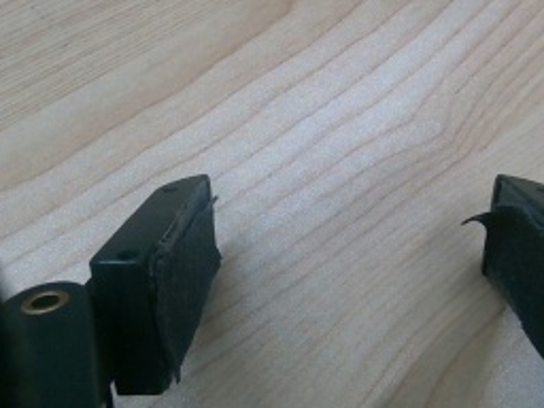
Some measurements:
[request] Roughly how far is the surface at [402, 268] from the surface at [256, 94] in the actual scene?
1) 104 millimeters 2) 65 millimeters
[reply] 2) 65 millimeters
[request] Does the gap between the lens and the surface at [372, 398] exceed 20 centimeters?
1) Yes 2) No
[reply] 2) No
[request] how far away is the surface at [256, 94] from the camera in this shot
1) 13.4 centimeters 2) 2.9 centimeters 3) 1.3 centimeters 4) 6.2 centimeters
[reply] 1) 13.4 centimeters
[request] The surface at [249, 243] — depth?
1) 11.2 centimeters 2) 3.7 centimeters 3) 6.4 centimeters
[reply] 1) 11.2 centimeters
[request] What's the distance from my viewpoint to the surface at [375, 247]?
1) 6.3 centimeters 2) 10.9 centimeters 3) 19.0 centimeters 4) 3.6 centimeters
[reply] 2) 10.9 centimeters
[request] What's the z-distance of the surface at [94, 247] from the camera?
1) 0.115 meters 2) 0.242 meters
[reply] 1) 0.115 meters
